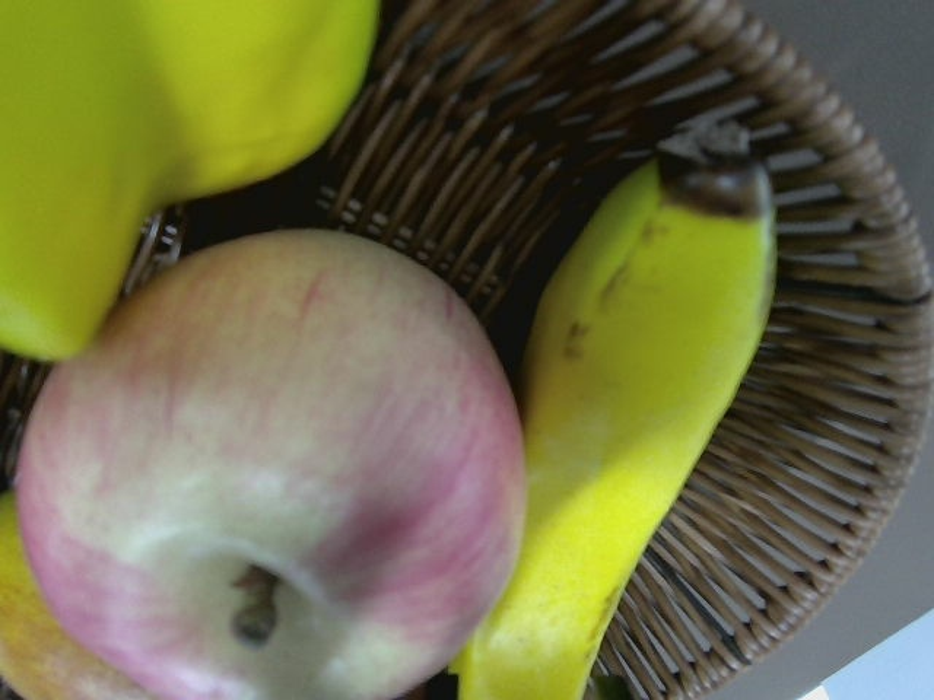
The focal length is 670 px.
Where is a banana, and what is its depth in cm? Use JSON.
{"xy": [653, 306], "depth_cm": 10.7}
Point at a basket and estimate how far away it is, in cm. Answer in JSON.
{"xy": [501, 115], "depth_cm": 13.0}
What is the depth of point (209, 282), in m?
0.100
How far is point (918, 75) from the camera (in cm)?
13.2
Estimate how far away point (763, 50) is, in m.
0.100
